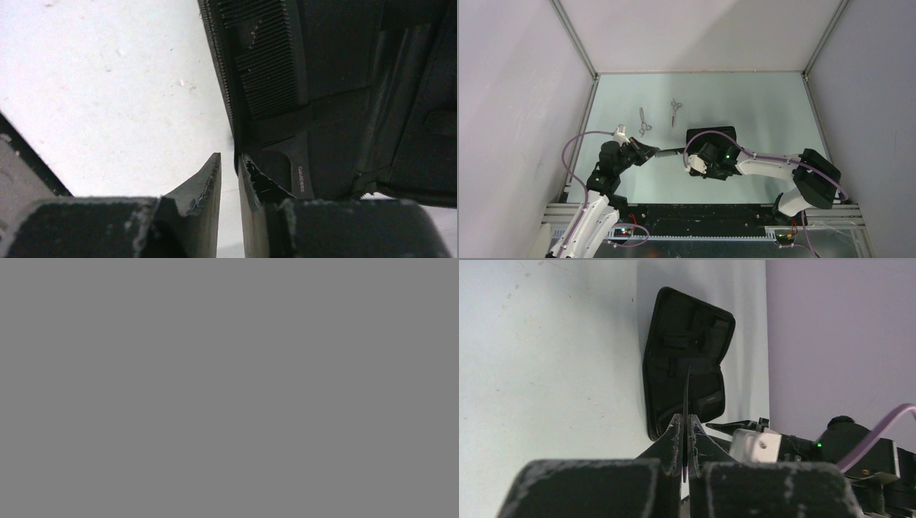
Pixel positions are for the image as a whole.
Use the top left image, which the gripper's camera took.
Query: Determine whether the pouch @ column 377, row 107 is within 24 cm of the end-effector fingertips. (yes/no)
Result: Yes.
